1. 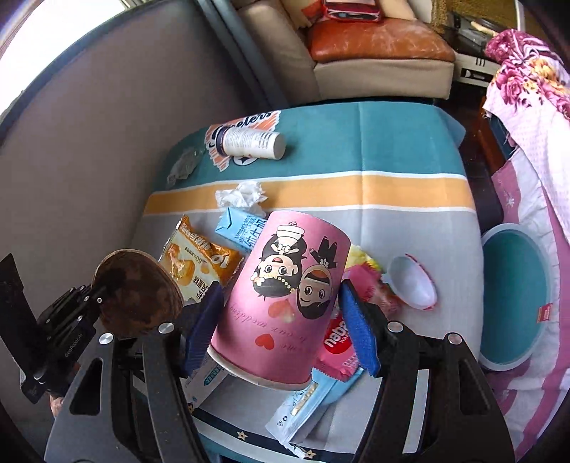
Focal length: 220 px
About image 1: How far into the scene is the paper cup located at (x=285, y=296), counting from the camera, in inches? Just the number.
3.7
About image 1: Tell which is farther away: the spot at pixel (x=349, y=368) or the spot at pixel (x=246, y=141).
spot at pixel (x=246, y=141)
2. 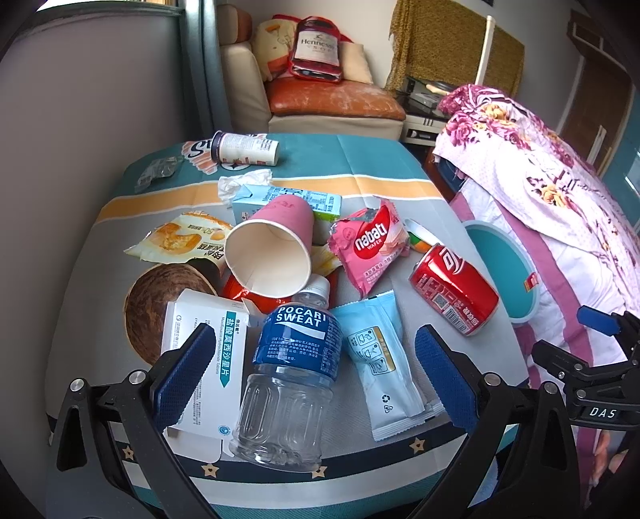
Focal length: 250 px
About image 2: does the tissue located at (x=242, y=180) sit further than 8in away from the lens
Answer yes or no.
yes
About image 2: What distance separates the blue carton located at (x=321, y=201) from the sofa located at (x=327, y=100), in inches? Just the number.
34.9
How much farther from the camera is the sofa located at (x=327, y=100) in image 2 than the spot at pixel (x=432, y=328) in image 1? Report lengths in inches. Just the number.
28.2
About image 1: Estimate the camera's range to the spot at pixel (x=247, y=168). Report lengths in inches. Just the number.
13.8
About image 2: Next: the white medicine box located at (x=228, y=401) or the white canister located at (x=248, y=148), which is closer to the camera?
white medicine box
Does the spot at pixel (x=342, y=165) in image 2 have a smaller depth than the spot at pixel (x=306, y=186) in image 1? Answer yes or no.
no
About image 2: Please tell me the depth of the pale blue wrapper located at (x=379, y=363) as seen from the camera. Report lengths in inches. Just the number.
7.2
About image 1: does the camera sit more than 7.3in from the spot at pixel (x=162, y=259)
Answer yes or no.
yes
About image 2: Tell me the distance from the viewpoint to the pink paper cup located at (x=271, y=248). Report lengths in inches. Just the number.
9.2
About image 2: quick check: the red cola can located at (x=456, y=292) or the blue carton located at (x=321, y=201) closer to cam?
red cola can
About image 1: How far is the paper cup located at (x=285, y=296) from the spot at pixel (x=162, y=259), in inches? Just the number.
11.0
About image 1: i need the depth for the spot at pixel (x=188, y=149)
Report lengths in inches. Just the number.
17.0
